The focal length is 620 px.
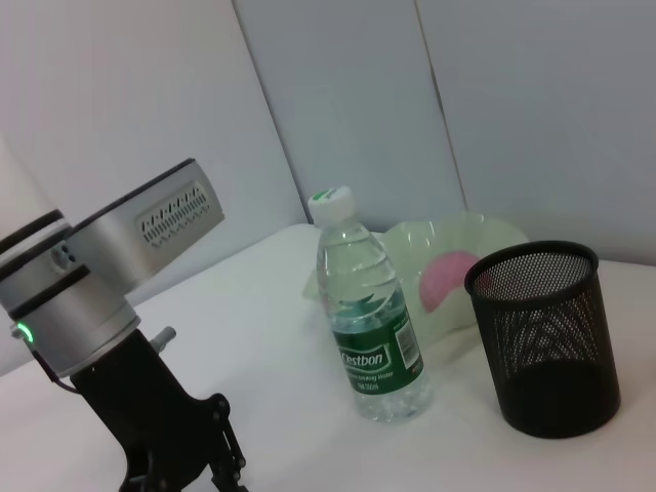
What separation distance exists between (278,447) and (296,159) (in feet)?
1.972

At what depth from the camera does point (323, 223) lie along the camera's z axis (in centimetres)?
42.9

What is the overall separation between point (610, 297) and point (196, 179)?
1.205ft

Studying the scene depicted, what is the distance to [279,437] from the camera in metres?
0.495

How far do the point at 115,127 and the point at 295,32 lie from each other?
11.12 inches

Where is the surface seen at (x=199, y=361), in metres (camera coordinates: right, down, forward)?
(-0.146, 0.123, 0.670)

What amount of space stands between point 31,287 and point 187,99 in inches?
25.41

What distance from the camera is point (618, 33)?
0.494 meters

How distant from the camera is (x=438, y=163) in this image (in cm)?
73.3

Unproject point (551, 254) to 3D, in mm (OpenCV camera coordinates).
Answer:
(149, 5, 427)

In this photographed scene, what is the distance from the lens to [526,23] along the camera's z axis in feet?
1.821

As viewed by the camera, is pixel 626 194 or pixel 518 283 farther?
pixel 626 194

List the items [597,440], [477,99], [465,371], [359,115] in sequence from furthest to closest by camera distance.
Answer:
[359,115], [477,99], [465,371], [597,440]

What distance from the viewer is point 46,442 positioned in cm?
60.9

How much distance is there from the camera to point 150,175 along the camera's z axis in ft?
2.973

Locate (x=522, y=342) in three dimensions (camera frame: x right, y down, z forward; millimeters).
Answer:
(114, 58, 381)

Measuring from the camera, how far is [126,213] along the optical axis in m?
0.332

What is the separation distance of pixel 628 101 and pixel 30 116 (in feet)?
2.300

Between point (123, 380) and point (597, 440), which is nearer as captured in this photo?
point (123, 380)

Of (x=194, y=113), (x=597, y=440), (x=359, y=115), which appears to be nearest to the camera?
(x=597, y=440)

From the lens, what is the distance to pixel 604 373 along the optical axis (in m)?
0.391

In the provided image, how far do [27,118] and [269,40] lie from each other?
34.5cm
